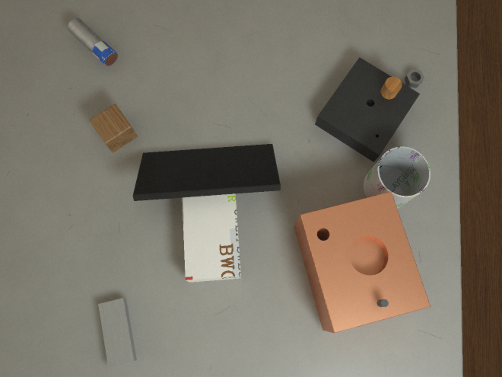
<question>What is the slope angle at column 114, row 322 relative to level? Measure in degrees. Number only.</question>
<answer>0</answer>
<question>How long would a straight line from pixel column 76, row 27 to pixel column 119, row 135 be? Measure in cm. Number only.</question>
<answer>16.1</answer>
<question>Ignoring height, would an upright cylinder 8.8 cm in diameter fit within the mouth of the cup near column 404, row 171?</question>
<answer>no</answer>
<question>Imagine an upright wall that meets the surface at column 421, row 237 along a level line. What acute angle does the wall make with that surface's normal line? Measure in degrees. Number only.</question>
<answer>0</answer>
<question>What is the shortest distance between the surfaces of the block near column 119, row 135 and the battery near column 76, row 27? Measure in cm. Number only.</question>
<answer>6.6</answer>
